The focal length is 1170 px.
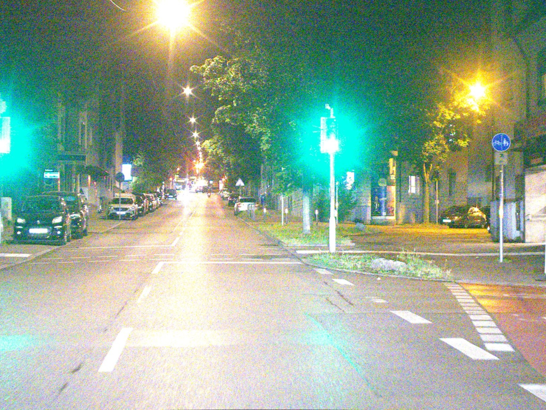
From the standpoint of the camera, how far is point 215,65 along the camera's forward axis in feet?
131

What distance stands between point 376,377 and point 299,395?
44.6 inches

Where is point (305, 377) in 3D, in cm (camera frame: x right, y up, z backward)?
(27, -144, -985)

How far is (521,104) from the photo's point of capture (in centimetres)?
4632

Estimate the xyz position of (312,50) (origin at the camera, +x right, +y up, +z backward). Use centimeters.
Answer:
(118, 464, -3543)

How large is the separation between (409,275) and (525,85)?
24.9 metres

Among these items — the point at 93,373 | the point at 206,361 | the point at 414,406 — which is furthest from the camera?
the point at 206,361

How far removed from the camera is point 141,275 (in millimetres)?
21786

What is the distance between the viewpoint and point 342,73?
36037 mm

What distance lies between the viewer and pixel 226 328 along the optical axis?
43.8 ft

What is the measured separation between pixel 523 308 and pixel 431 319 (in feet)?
7.76

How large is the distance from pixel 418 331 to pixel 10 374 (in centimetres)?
505

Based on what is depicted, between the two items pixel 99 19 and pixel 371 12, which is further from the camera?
pixel 99 19

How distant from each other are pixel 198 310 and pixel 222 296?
2242 mm

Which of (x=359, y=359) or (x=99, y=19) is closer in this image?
(x=359, y=359)

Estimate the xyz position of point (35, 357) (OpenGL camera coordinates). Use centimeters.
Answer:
(-229, -145, -1123)

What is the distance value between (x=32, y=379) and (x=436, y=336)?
16.0 ft

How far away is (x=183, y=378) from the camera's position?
970 cm

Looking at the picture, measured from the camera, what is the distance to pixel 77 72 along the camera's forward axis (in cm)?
5838

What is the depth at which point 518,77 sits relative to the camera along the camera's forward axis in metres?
46.5

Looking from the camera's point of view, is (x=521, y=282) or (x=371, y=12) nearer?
(x=521, y=282)

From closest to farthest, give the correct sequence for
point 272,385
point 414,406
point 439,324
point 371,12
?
point 414,406 < point 272,385 < point 439,324 < point 371,12

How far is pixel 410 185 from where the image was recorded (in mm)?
75174
